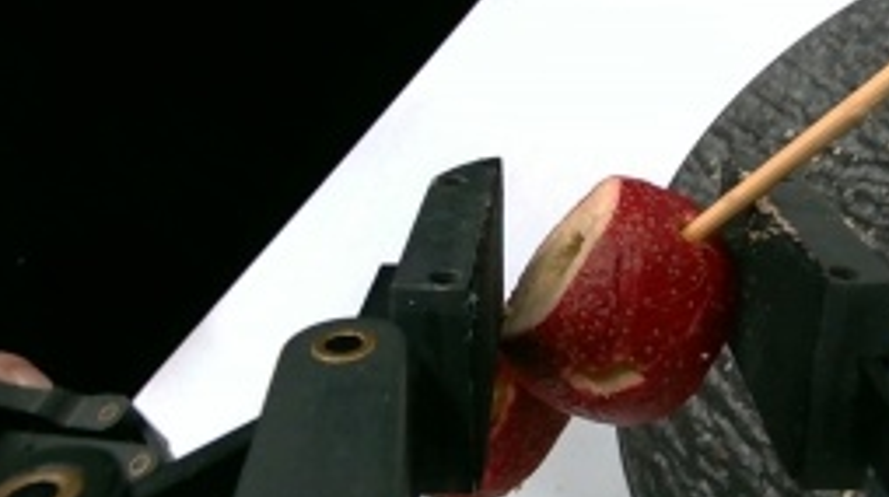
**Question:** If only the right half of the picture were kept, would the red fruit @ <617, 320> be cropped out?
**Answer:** No.

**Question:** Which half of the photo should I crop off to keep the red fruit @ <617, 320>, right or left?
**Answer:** Left.

